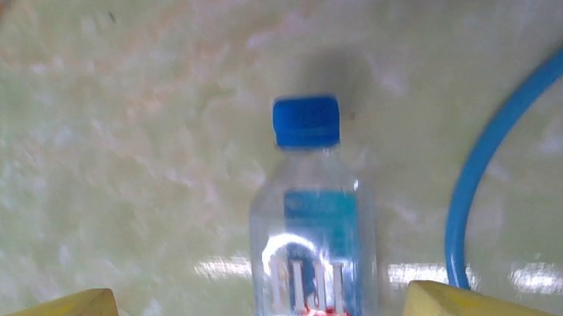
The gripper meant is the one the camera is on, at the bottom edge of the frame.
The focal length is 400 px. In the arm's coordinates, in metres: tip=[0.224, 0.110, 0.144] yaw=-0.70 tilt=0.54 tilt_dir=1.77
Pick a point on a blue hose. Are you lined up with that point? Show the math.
Blue hose: pixel (472, 171)
Spot straight below the gripper: (362, 189)
Offset right in the image ≈ 0.051 m
Offset up in the image ≈ 0.012 m
Image right, in the arm's axes = (cos(yaw), sin(yaw)) = (cos(-0.70), sin(-0.70)) = (0.765, -0.644)
Image up, in the arm's axes = (-sin(yaw), cos(yaw)) = (0.644, 0.765)
Move = offset right × image right + offset up × image up = 0.051 × (0.765, -0.644) + 0.012 × (0.644, 0.765) = (0.047, -0.024) m
Target = tip + move = (0.224, 0.110) + (0.047, -0.024) = (0.271, 0.086) m
Length of the move = √(0.047² + (-0.024)²) = 0.053 m
Lined up (within 0.02 m)? 0.053 ≥ 0.02, so no
